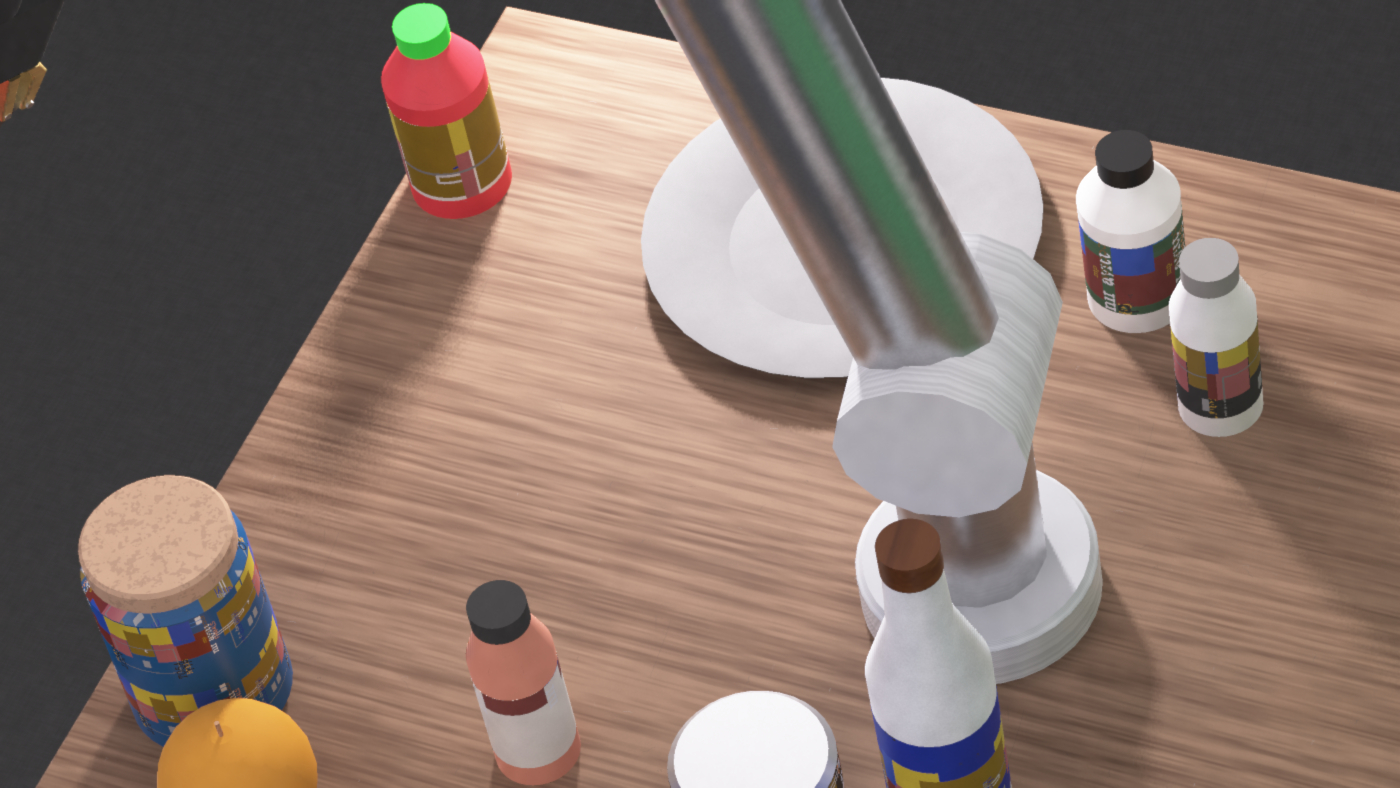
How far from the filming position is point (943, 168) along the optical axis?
8.182 feet

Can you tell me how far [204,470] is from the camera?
12.058 feet

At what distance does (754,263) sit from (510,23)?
0.255 metres

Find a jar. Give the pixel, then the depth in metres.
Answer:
(180, 602), 2.217 metres

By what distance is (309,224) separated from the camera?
3.839m

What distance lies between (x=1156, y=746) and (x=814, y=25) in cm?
45.3

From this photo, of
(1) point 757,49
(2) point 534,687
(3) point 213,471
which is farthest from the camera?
(3) point 213,471

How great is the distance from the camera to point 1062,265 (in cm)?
244.4

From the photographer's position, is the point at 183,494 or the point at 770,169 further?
the point at 183,494

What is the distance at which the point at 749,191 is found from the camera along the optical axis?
250.6cm

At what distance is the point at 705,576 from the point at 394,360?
0.795 ft

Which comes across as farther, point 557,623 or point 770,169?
point 557,623

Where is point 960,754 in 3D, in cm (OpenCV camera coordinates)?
(12.3, 17.0, 211.5)

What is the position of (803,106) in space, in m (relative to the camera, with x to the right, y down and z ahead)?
(0.046, -0.128, 2.003)

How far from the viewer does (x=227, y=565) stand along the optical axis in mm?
2228

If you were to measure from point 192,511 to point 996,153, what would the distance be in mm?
521

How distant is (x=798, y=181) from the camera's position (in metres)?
2.035

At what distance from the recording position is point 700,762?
2.219 metres
